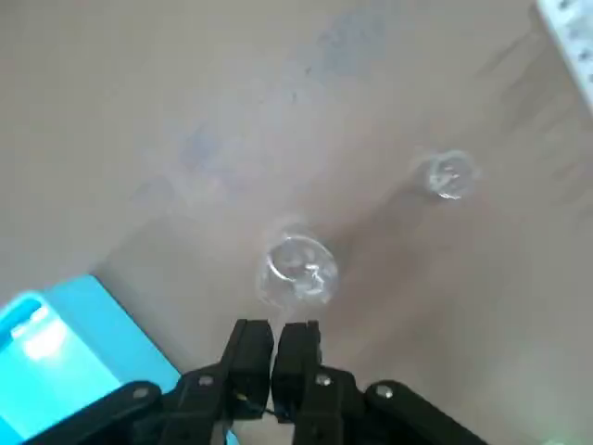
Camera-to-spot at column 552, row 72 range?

~16in.

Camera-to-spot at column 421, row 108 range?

~16in.

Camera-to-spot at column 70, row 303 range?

~15in.

